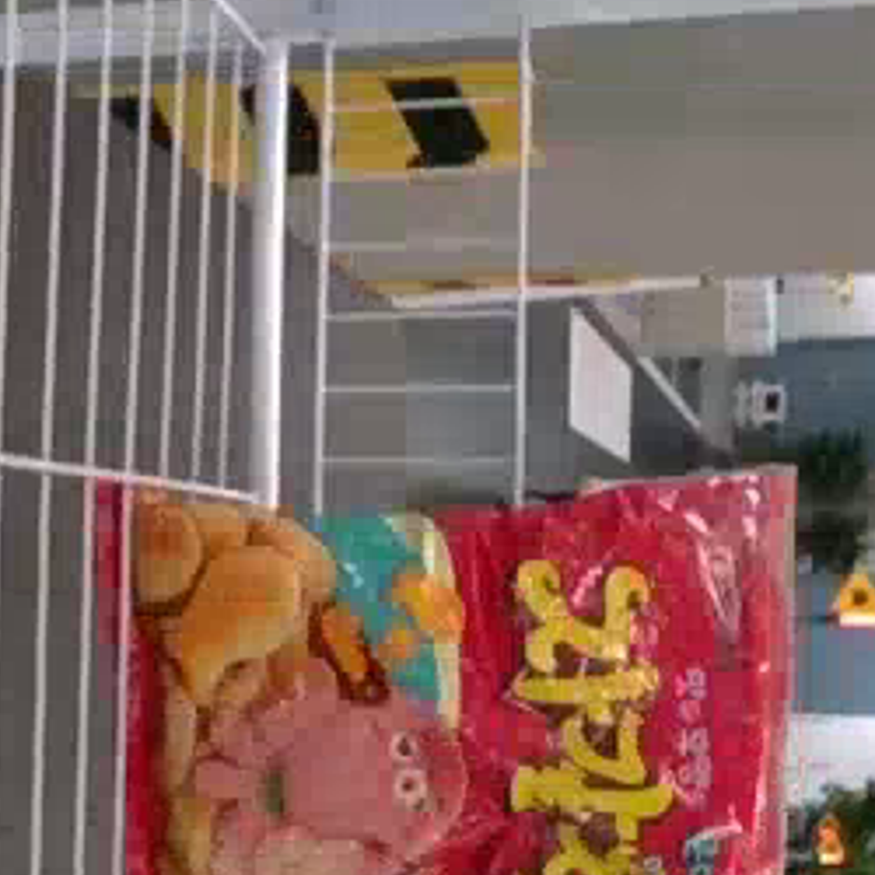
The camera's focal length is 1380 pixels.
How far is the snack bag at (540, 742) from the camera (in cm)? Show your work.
Real size ≈ 20.5 cm
Endpoints: (128, 752), (783, 737)
Apparent size = √((783 - 128)² + (752 - 737)²) = 655 px
Depth = focal length · real size / apparent size = 1380 · 20.5 / 655 = 43.2 cm
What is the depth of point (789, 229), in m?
1.921
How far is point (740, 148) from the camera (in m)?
1.565
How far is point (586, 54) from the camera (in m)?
1.523
